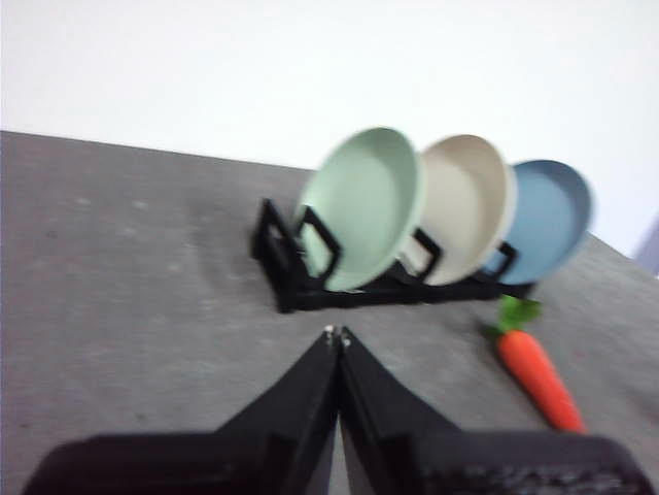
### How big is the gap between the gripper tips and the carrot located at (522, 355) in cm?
44.6

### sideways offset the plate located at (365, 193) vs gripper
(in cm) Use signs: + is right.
3.4

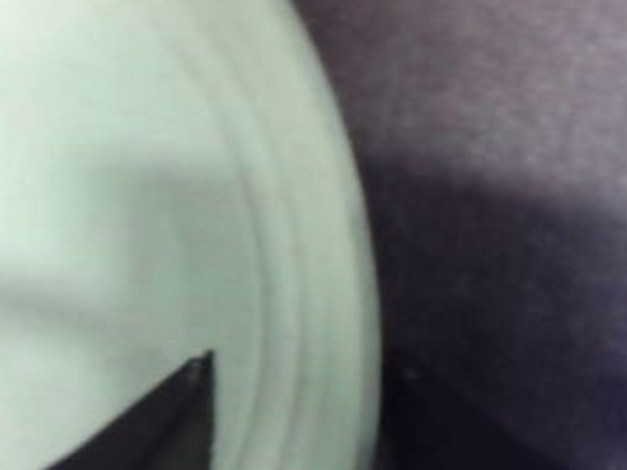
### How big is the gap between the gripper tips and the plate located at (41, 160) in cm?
6.2

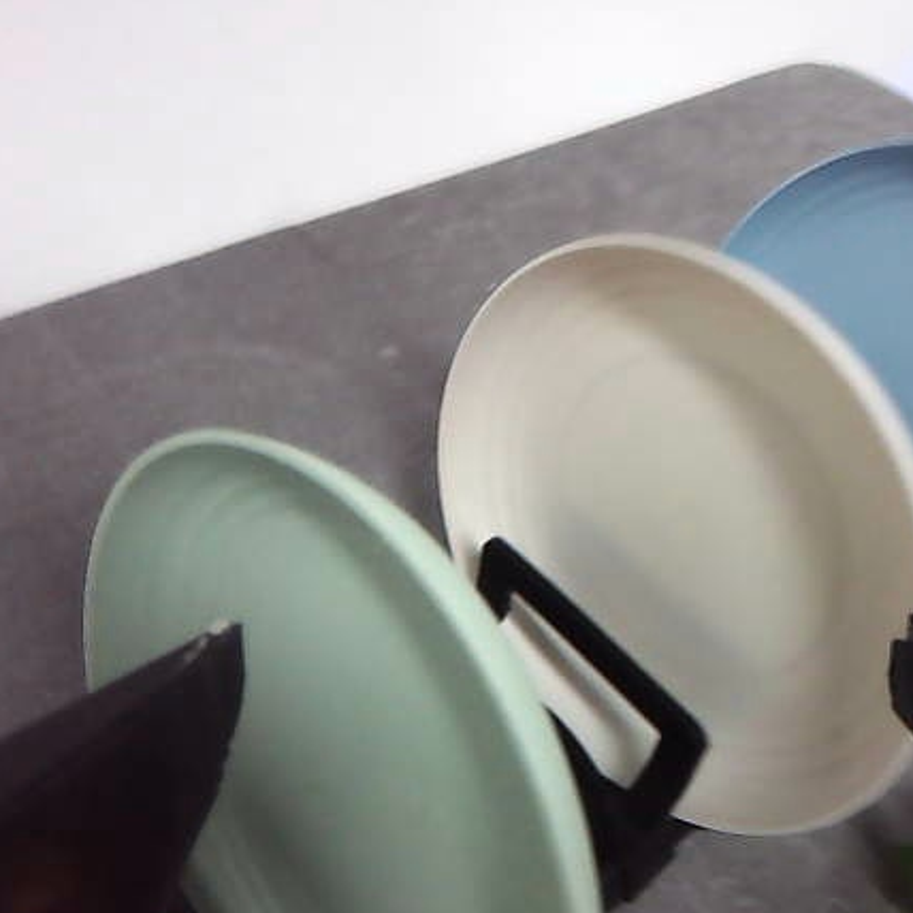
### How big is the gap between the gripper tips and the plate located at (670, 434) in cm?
20.9

